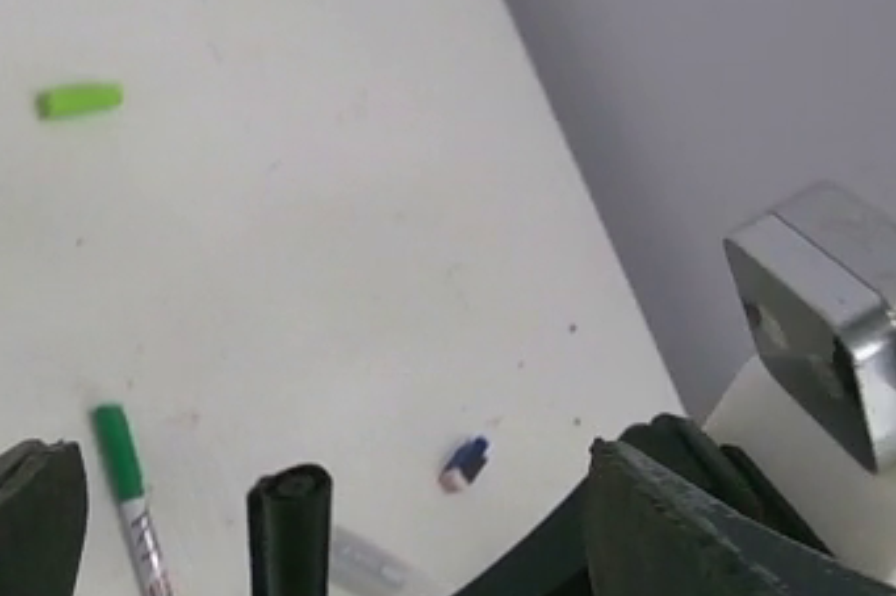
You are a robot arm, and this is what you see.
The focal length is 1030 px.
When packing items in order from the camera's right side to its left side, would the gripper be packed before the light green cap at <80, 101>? Yes.
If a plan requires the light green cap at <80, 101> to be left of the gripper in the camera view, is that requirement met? Yes.
